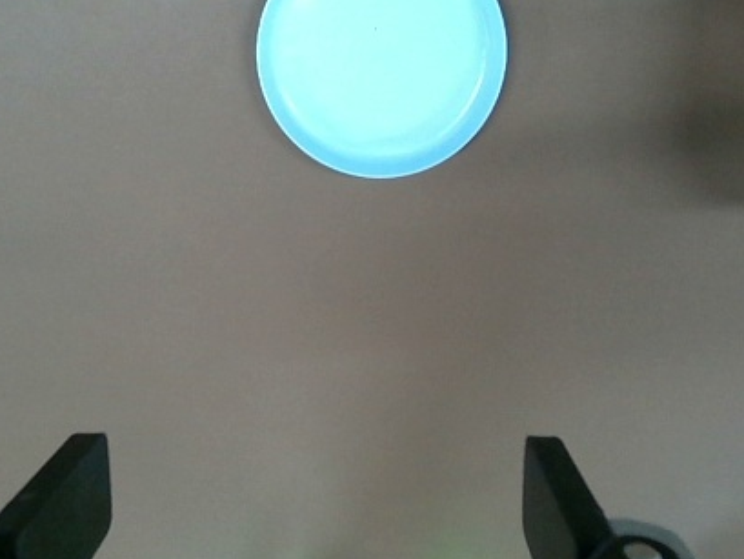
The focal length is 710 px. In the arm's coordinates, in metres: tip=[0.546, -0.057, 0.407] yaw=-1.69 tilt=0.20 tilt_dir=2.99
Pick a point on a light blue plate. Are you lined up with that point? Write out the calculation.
Light blue plate: at (381, 30)
Going straight down, the gripper lands at: (349, 143)
Error right in the image ~ 0.027 m
Error up in the image ~ 0.086 m
Image right, in the arm's axes = (cos(yaw), sin(yaw)) = (cos(-1.69), sin(-1.69)) = (-0.119, -0.993)
Image up, in the arm's axes = (-sin(yaw), cos(yaw)) = (0.993, -0.119)
Move = error right * image right + error up * image up = 0.027 * (-0.119, -0.993) + 0.086 * (0.993, -0.119) = (0.082, -0.037) m
Target = tip + move = (0.546, -0.057) + (0.082, -0.037) = (0.628, -0.094) m
Distance to move = sqrt(0.082**2 + (-0.037)**2) = 0.090 m
Lined up (within 0.02 m)? 0.090 >= 0.02, so no
